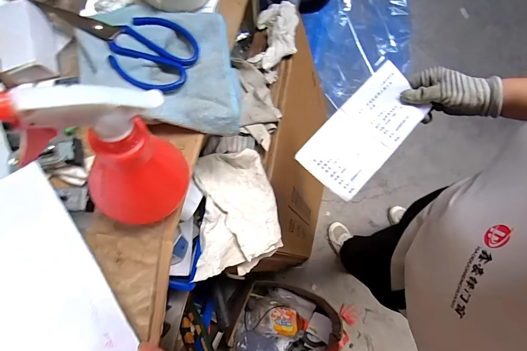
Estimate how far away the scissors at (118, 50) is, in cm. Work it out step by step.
Edge pixels: (39, 8), (194, 38)
Actual size parallel to the image plane ≈ 19.4 cm
Size in pixels = √((194 − 39)² + (38 − 8)²) = 158 px
Focal length ≈ 310 px
Distance = focal length × actual size / size in pixels = 310 × 19.4 / 158 = 38.1 cm
